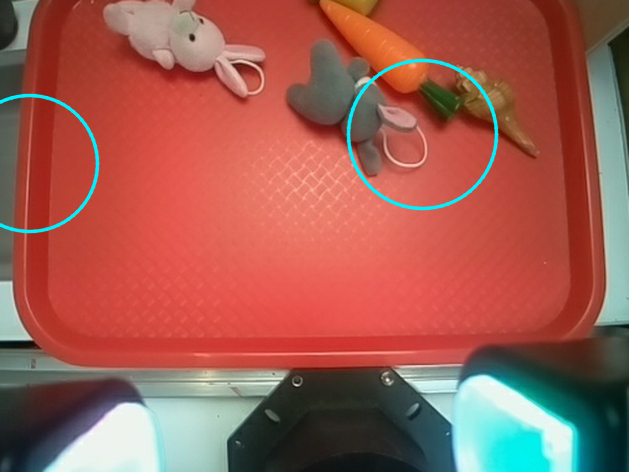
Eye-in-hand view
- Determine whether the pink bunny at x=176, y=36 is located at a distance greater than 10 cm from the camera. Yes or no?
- Yes.
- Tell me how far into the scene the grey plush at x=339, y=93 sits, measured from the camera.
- 26 cm.
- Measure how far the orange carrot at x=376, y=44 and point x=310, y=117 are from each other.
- 7 cm.
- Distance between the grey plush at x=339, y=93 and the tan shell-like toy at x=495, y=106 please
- 11 cm.
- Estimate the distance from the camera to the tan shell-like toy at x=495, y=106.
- 28 cm.
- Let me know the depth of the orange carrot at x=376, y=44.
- 28 cm.
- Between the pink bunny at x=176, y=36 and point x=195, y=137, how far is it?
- 6 cm.
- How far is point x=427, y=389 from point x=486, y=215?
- 13 cm.
